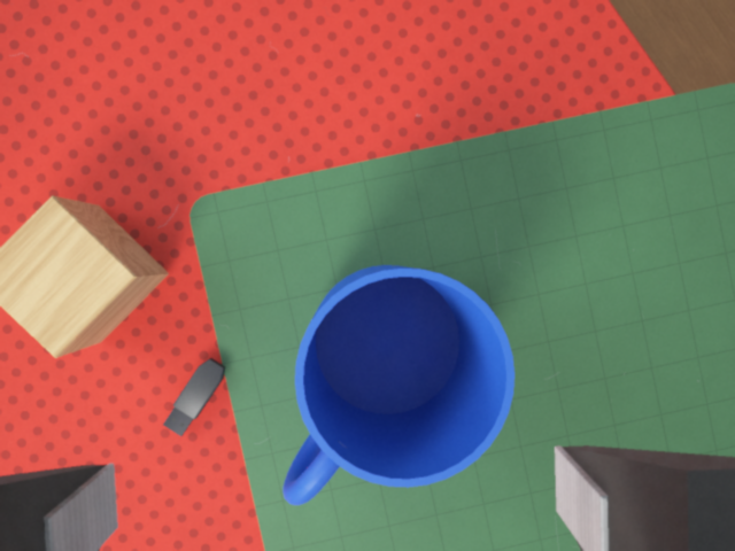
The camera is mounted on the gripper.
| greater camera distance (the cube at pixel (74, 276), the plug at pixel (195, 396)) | The plug |
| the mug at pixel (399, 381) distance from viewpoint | 0.325 m |
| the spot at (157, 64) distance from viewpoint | 0.320 m |
